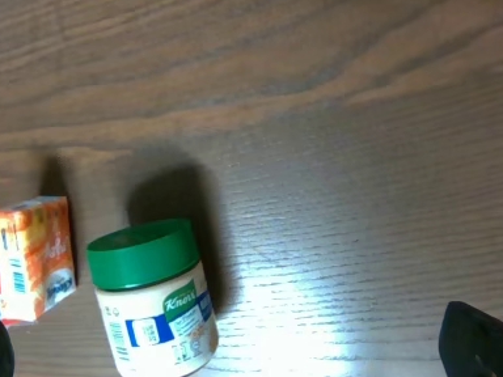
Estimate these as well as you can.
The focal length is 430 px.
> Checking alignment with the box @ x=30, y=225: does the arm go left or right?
Going by the photo, left.
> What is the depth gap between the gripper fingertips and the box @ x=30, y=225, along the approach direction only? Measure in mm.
Roughly 169 mm.
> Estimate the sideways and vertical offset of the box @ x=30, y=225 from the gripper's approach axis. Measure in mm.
The gripper should go 120 mm left and 62 mm down.
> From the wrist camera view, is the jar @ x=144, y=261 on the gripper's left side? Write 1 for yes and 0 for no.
1
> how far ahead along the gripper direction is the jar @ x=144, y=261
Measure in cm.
12.3 cm ahead.
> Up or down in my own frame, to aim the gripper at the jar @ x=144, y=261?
It's down in the gripper's frame.
